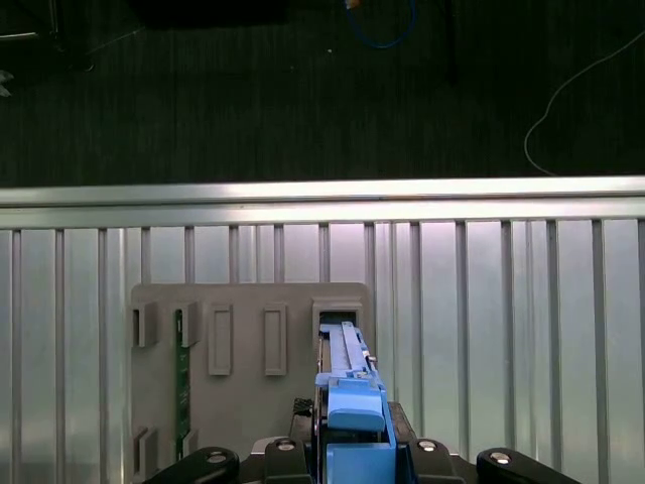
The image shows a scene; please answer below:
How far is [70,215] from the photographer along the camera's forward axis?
0.35 meters

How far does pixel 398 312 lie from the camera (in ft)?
1.14

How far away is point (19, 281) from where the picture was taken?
0.35 meters

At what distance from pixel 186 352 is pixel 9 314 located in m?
0.17

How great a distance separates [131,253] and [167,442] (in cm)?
16.6

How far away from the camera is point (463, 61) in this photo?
1.18 metres

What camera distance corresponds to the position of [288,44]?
3.913ft

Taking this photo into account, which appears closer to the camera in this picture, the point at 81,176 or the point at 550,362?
the point at 550,362

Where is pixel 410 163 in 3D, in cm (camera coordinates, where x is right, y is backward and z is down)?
(26.0, -118.1, -24.7)

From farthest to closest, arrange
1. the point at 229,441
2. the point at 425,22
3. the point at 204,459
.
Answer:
the point at 425,22 > the point at 229,441 > the point at 204,459

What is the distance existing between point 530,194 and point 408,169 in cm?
85.9

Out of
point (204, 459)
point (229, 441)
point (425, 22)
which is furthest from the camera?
point (425, 22)

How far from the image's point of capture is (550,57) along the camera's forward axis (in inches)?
46.43

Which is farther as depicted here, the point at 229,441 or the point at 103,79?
the point at 103,79

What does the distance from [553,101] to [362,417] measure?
1347 millimetres

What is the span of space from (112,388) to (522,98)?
127.2 centimetres

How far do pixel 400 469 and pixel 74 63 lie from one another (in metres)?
1.48

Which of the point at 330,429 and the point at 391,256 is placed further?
the point at 391,256

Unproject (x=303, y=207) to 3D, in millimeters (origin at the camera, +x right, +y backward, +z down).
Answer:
(-17, -350, -35)

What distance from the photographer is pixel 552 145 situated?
117.5 centimetres

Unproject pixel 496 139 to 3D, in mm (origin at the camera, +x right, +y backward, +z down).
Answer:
(515, -1177, -319)

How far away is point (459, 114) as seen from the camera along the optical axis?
1179mm

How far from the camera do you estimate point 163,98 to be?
119.9 centimetres
